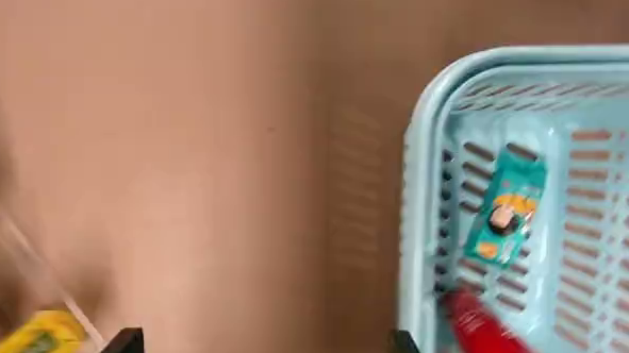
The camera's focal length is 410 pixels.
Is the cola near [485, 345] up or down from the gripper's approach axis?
down

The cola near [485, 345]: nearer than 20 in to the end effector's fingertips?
yep

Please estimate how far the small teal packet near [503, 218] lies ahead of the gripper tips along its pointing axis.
roughly 274 mm

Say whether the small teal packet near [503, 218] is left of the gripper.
nope

